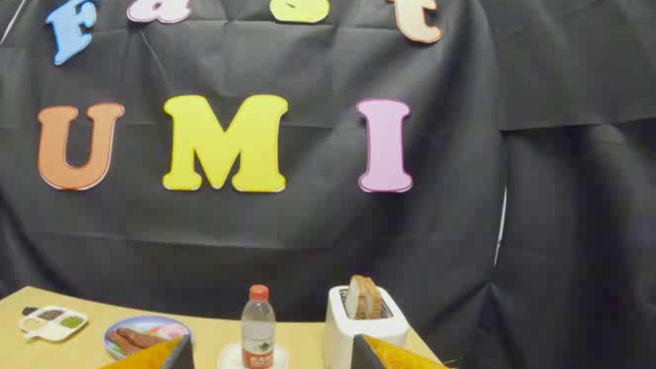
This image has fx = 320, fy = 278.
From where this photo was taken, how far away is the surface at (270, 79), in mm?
~863 millimetres

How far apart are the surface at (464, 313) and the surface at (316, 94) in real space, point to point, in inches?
~37.4 inches

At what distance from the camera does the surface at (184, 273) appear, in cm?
~80.4 centimetres

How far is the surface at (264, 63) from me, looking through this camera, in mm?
~860 millimetres

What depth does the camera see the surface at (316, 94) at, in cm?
~88.8 centimetres

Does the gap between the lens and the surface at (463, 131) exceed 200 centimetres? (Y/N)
N

